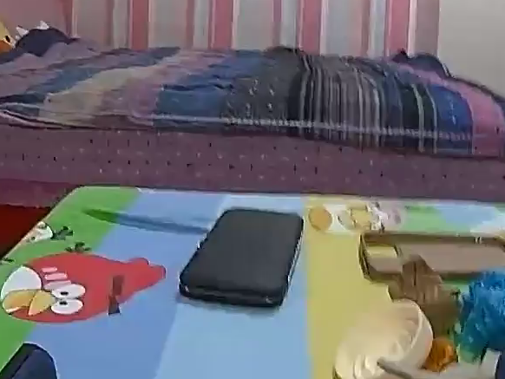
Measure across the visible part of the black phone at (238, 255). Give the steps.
True size: about 8.2 cm
Opposite edges: (196, 249), (294, 263)
Apparent size = sqrt((294 - 196)^2 + (263 - 249)^2) = 99 px
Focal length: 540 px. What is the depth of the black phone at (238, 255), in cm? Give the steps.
Distance = focal length * true size / apparent size = 540 * 8.2 / 99 = 44.7 cm
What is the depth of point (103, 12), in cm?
314.1
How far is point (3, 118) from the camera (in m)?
1.291
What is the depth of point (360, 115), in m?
1.240
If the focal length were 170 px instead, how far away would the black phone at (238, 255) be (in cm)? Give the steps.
Distance = focal length * true size / apparent size = 170 * 8.2 / 99 = 14.1 cm
